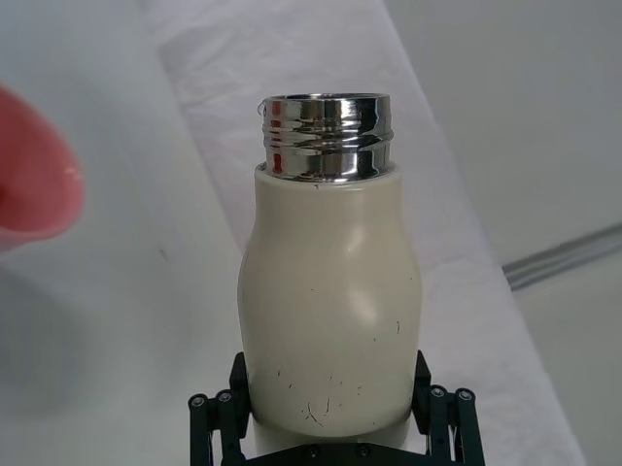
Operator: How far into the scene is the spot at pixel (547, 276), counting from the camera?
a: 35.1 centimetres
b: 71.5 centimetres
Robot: b
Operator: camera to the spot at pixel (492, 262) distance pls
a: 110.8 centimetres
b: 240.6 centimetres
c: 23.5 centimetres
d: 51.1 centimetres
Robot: d
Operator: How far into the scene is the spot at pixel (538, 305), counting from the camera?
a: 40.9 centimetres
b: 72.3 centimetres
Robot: b
